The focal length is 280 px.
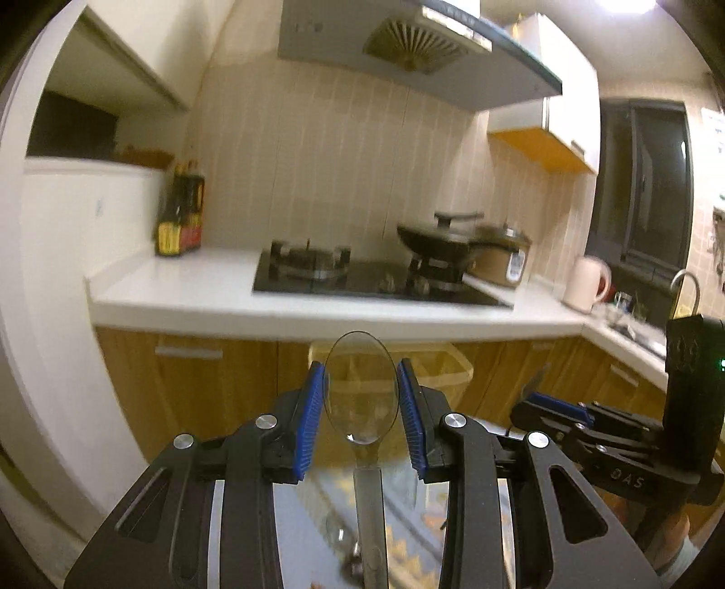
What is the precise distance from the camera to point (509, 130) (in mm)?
935

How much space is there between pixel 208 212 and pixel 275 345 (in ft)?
2.235

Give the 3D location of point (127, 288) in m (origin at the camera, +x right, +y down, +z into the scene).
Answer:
(-0.492, -0.028, 0.426)

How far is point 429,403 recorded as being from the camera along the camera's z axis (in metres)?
0.092

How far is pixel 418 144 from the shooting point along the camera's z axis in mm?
1005

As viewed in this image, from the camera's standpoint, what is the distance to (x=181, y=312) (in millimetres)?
412

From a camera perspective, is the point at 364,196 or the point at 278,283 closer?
the point at 278,283

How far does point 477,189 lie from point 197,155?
47.26 inches

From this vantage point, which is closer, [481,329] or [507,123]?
[481,329]

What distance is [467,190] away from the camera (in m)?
1.147

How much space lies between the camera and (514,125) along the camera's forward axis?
893 millimetres

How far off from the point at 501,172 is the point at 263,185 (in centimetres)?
110.7

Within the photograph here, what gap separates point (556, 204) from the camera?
1224 millimetres

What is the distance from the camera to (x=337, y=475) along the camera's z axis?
30.6cm

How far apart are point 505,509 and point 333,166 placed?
3.576ft

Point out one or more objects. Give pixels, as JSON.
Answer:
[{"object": "clear spoon", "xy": [361, 399]}]

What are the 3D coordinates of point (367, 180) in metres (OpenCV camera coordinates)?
(0.019, -0.469, 1.009)

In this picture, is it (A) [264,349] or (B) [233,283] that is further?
(B) [233,283]
